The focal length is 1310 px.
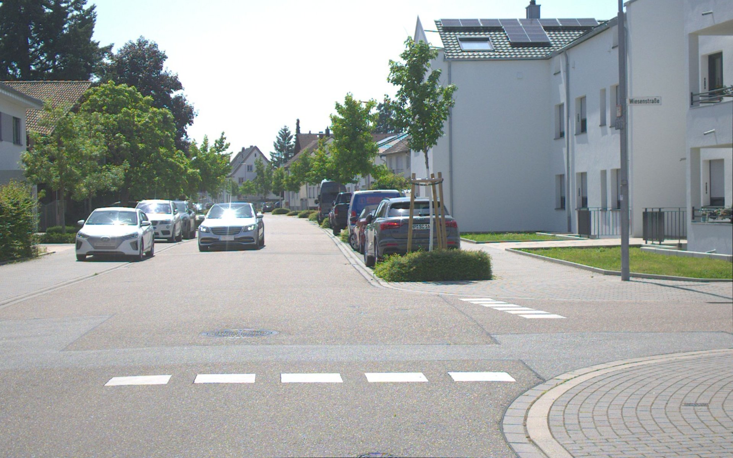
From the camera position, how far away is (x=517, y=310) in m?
17.0

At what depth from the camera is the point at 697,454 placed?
773cm

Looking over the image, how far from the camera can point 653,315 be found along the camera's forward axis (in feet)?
52.6

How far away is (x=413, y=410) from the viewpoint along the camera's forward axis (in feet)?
30.8

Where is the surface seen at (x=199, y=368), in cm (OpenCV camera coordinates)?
(-143, 124, 1139)

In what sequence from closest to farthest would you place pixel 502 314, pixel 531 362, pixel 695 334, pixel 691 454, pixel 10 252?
pixel 691 454 → pixel 531 362 → pixel 695 334 → pixel 502 314 → pixel 10 252

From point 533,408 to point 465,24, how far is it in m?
49.7

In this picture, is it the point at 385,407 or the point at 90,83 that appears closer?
the point at 385,407

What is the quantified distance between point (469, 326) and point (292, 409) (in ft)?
18.8

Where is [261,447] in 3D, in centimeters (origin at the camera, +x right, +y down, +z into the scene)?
(-63, 135, 797)

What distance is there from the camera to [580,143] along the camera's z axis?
5133 cm

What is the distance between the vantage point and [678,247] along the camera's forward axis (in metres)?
34.1

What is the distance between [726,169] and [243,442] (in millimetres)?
29586

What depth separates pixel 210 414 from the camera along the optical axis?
907 cm

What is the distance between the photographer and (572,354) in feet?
40.7

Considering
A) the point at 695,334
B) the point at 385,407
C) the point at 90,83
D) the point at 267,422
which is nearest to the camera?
the point at 267,422

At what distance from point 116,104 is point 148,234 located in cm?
3782

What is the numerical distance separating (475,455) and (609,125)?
40.4 metres

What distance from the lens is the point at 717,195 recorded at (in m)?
35.8

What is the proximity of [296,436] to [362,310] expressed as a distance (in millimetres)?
8640

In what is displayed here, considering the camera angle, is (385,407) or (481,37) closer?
(385,407)

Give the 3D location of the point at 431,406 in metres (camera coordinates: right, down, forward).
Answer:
(0.49, 1.31, 9.47)

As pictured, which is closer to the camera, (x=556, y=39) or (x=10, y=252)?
(x=10, y=252)
